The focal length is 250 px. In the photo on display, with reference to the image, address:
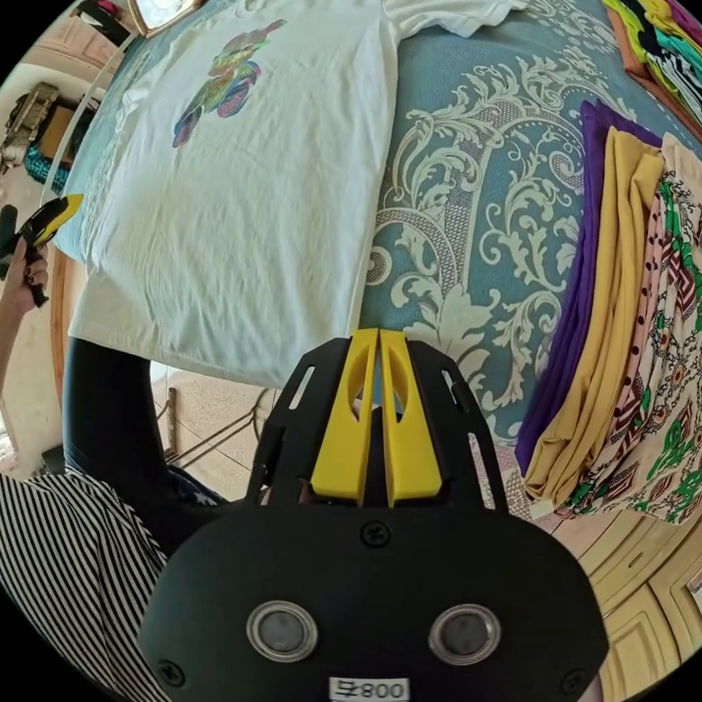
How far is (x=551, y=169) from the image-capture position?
0.187 meters

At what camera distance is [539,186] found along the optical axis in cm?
19.7

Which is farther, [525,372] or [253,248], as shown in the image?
[253,248]

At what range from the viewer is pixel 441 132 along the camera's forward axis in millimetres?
219

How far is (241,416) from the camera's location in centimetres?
134.7

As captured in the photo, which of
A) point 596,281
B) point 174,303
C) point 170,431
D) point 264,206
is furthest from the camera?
point 170,431

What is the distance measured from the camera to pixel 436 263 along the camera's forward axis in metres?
0.242

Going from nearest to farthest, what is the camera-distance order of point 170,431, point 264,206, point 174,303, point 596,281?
point 596,281 → point 264,206 → point 174,303 → point 170,431

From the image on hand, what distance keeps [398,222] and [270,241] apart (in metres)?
0.152

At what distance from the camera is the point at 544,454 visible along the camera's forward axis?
0.664 feet

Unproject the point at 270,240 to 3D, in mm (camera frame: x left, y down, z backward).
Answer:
(99, -132, -283)

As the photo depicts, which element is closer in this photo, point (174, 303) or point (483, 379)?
point (483, 379)

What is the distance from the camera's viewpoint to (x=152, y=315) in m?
0.366

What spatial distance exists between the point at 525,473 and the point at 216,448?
1688mm

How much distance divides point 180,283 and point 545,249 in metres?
0.481

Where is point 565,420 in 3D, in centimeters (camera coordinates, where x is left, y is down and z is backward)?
(-20.5, 7.0, -18.5)

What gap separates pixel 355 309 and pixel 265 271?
0.121 meters

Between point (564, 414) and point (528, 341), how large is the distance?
85 mm

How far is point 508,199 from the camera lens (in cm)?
21.1

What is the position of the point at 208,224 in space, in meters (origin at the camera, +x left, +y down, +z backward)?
(0.208, -0.176, -0.308)

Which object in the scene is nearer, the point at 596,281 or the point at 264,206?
the point at 596,281

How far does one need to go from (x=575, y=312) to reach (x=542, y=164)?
0.587 feet

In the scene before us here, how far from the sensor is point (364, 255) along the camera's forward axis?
260 mm
